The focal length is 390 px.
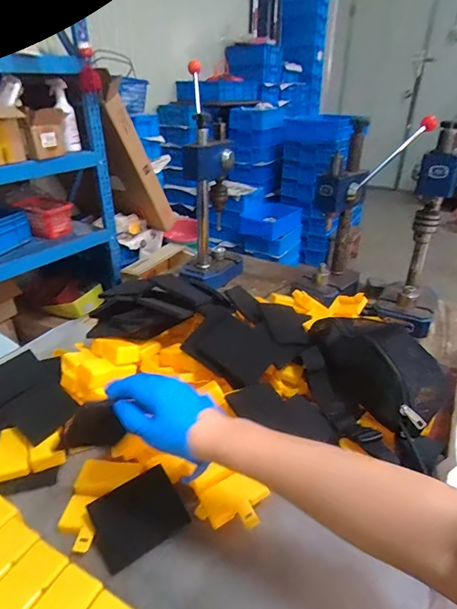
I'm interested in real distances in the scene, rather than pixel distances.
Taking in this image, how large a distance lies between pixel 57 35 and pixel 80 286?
0.968 metres

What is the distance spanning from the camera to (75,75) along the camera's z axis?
1232mm

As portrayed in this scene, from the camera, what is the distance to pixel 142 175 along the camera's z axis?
157.2cm

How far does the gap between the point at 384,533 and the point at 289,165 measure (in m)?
2.240

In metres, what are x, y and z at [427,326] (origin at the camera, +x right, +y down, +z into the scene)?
(0.436, 0.049, 0.851)

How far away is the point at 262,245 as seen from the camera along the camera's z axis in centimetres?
217.5

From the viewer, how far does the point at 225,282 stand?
1.151m

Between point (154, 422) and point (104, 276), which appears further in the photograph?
point (104, 276)

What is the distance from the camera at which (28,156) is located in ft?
4.003

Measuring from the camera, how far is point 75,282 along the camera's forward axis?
5.827ft

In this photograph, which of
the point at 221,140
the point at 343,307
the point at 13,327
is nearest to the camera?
the point at 343,307

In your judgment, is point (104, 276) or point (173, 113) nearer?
point (104, 276)

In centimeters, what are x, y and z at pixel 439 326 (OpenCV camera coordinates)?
(48.0, 4.9, 88.1)

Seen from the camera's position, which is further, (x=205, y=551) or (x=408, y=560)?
(x=205, y=551)

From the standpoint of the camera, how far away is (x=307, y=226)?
2.362 m

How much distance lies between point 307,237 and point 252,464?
7.151ft

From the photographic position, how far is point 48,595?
0.342 metres

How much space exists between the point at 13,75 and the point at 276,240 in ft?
4.491

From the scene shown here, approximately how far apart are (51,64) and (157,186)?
57.6cm

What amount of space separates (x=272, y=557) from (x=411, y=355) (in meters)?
0.372

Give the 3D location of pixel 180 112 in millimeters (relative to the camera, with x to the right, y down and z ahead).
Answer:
(-279, -1106, 2232)

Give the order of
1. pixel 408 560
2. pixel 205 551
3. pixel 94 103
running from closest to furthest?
pixel 408 560 → pixel 205 551 → pixel 94 103

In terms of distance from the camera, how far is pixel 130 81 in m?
1.696
